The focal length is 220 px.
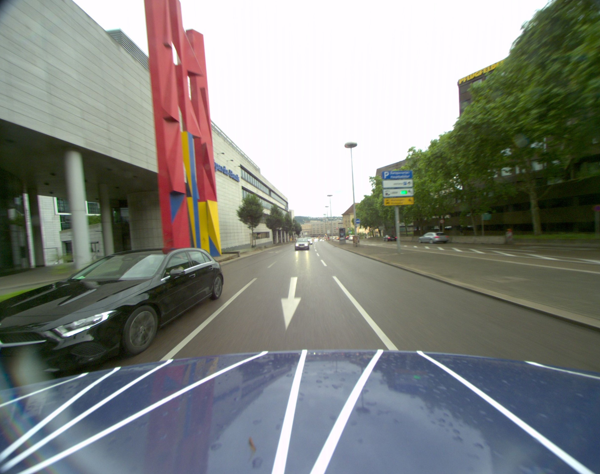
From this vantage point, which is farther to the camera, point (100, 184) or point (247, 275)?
point (100, 184)

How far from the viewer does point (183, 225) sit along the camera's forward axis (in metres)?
12.4

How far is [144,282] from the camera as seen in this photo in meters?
4.71

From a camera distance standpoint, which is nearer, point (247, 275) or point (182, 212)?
point (247, 275)

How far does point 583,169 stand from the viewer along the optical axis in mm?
23633

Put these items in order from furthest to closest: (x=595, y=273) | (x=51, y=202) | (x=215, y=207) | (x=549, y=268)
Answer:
1. (x=51, y=202)
2. (x=215, y=207)
3. (x=549, y=268)
4. (x=595, y=273)

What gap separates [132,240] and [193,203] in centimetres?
1749

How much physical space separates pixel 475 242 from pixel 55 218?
98.0 metres

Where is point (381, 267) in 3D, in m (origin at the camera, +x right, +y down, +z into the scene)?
(3.94, 1.47, 10.73)

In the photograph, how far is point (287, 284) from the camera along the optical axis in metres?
7.90

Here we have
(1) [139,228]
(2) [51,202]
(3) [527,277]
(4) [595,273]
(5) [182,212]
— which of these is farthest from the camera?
(2) [51,202]

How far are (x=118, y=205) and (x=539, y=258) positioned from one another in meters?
40.1

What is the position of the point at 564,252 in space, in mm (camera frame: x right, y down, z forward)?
(15306, 916, 12558)

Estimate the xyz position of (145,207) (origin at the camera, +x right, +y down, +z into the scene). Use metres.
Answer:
(-16.98, -3.25, 25.07)

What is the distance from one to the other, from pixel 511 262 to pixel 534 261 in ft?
3.27

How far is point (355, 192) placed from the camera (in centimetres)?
2562

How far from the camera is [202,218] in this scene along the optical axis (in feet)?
52.9

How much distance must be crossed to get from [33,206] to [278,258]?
23.8m

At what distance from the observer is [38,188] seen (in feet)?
68.0

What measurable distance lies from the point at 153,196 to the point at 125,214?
8592 millimetres

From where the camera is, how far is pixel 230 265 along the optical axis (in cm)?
1422

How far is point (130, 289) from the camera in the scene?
356 cm

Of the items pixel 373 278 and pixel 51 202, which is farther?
pixel 51 202
